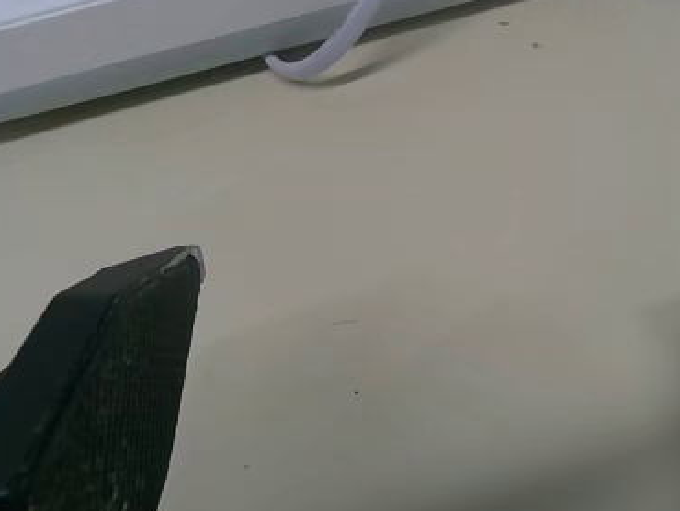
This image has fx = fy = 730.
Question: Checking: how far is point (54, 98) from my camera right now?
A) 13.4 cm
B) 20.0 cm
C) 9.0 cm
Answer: B) 20.0 cm

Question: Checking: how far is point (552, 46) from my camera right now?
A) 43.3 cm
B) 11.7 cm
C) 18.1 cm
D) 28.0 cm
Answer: C) 18.1 cm

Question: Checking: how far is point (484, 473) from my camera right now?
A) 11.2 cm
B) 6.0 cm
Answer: A) 11.2 cm

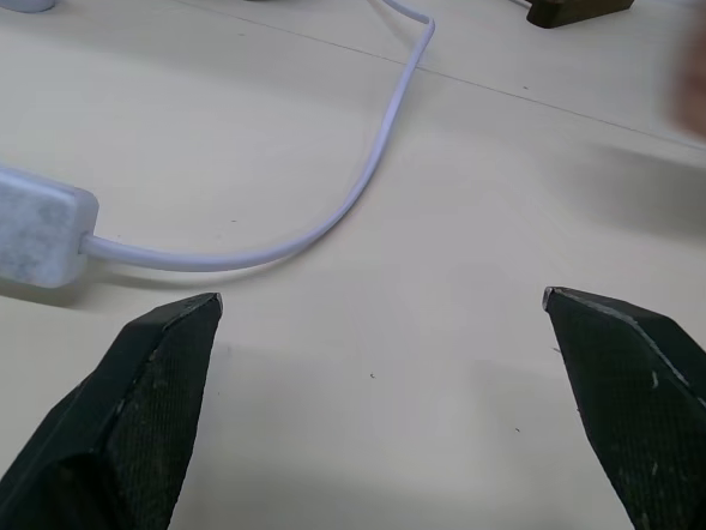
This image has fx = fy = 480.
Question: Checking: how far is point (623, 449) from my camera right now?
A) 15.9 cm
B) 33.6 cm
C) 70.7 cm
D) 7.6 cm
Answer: D) 7.6 cm

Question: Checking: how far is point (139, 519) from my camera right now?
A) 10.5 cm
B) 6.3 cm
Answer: B) 6.3 cm

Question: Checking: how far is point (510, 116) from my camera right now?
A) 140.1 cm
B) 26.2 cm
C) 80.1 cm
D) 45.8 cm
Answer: B) 26.2 cm

